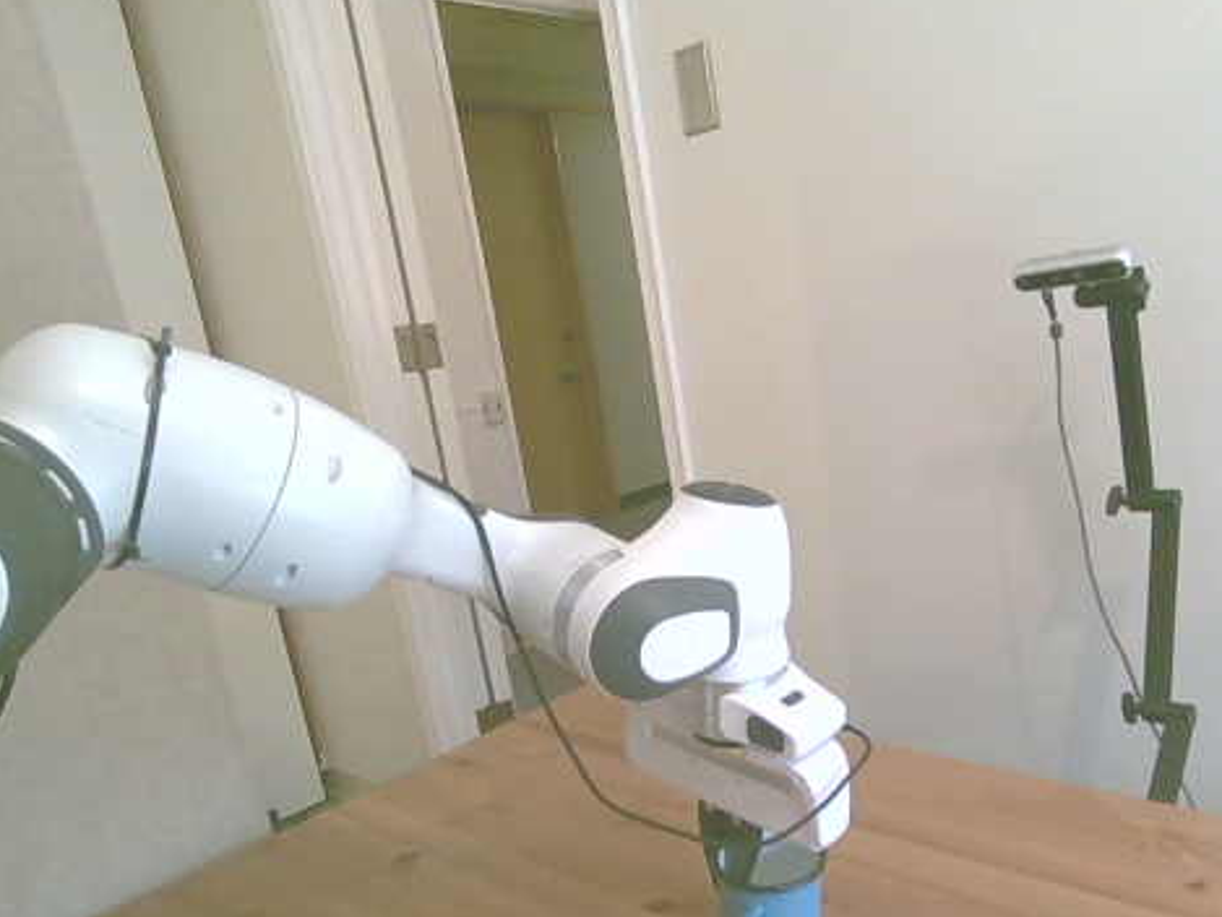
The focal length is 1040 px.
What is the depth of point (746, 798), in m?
0.772
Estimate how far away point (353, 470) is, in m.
0.499
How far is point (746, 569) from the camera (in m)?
0.693
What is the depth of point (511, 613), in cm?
71.8
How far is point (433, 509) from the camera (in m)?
0.649
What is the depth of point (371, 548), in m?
0.512
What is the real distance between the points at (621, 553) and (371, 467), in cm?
20.0
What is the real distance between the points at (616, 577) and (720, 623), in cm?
7.4
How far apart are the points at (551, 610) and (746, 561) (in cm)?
13.3
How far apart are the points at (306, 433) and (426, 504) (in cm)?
15.5
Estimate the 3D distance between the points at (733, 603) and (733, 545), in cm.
3.9
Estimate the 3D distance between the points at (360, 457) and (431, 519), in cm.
14.7
